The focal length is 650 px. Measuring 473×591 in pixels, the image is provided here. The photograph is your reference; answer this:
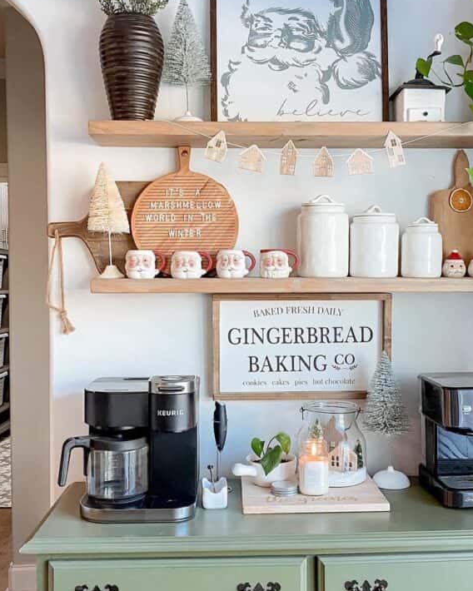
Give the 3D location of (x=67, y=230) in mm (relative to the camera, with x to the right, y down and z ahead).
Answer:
(-515, -198, 1995)

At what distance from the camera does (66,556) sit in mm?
1549

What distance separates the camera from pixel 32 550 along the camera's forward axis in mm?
1528

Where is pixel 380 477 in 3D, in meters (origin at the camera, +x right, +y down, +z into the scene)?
(0.43, 0.54, 1.92)

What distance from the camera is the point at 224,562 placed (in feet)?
5.08

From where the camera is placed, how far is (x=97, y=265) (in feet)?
6.57

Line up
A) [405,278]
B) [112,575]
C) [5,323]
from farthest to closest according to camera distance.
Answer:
1. [5,323]
2. [405,278]
3. [112,575]

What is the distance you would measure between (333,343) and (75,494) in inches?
35.2

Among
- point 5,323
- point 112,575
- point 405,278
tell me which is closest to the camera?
point 112,575

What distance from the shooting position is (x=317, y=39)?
79.3 inches

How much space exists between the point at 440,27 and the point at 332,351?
108 centimetres

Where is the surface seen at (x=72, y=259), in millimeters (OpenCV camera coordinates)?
(-511, -113, 2048)

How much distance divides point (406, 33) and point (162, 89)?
0.79m

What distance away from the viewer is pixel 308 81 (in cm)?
201

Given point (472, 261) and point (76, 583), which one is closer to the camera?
point (76, 583)

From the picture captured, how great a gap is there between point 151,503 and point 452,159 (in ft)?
4.52

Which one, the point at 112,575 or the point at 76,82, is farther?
the point at 76,82

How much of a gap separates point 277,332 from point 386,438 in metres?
0.49

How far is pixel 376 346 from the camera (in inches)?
80.4

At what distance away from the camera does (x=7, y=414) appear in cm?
676

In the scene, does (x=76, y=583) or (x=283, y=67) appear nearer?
(x=76, y=583)

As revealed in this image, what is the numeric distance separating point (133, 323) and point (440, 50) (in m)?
1.28

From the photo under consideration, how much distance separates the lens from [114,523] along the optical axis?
1.64 metres
